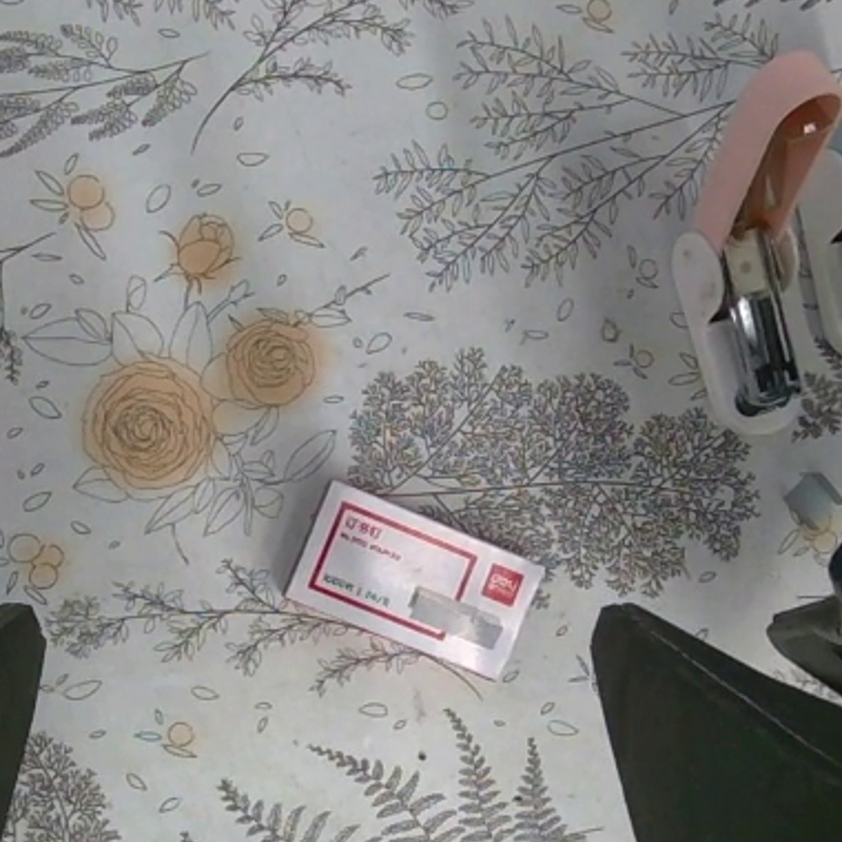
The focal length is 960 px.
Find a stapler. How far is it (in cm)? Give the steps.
Pixel: (734, 255)
Edges: (722, 423), (775, 59)
Size in pixels = √((775 - 722)² + (423 - 59)²) = 368 px
Physical size ≈ 10.6 cm
Distance from the camera = focal length × physical size / size in pixels = 960 × 10.6 / 368 = 27.7 cm
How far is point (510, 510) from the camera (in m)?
0.295
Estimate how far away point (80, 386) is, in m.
0.282
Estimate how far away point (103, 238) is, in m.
0.283
